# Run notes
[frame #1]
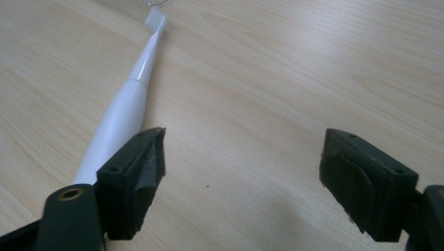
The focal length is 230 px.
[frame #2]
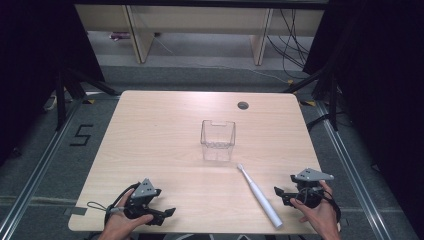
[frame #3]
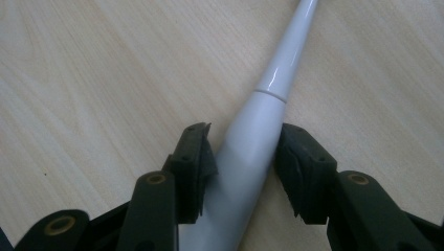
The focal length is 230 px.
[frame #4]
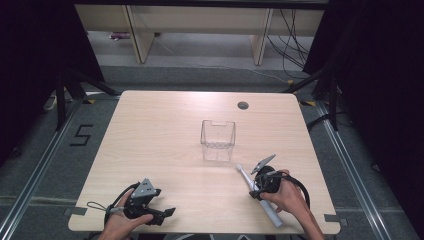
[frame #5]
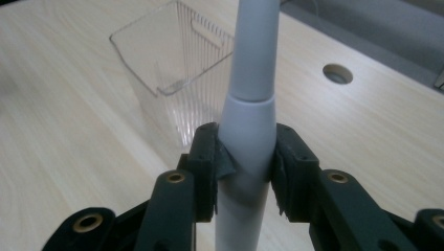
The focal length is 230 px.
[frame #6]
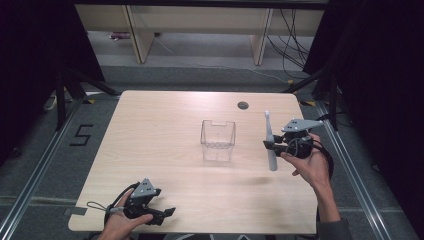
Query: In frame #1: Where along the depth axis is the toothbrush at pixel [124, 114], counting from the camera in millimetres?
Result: ~147 mm
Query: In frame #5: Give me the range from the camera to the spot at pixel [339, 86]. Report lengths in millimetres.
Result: ~363 mm
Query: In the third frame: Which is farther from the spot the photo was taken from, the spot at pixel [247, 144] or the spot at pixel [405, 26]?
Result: the spot at pixel [405, 26]
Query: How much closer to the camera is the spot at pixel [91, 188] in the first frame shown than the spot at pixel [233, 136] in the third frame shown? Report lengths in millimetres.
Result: 24 mm
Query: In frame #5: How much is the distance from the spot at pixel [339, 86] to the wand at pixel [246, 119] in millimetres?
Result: ~340 mm
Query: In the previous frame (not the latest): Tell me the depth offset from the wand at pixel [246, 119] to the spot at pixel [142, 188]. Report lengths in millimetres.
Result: ~172 mm
